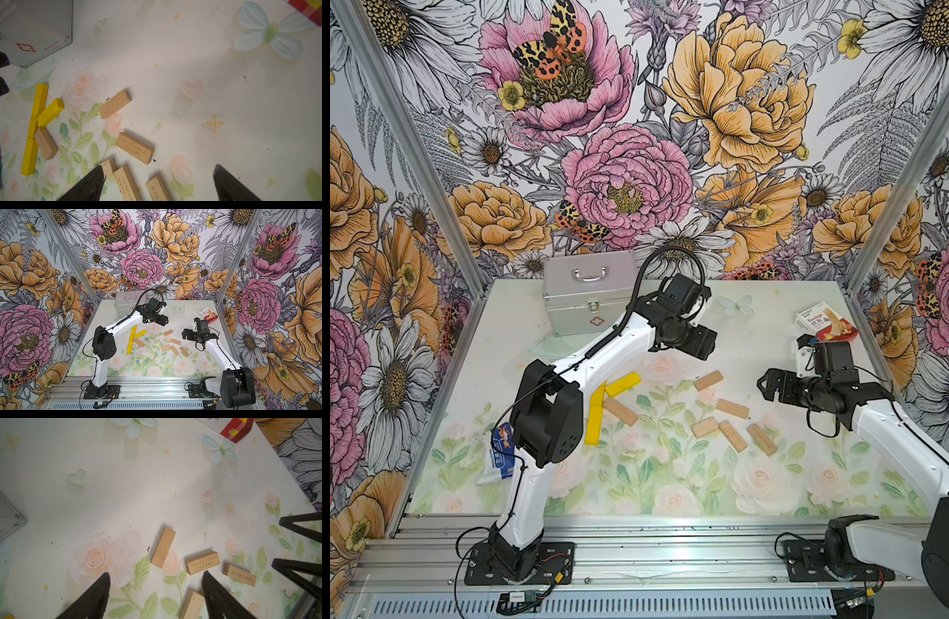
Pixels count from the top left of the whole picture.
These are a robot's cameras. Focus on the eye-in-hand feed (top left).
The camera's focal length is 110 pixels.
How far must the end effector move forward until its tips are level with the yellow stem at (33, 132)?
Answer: about 7.5in
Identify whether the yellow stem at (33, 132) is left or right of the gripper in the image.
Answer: left
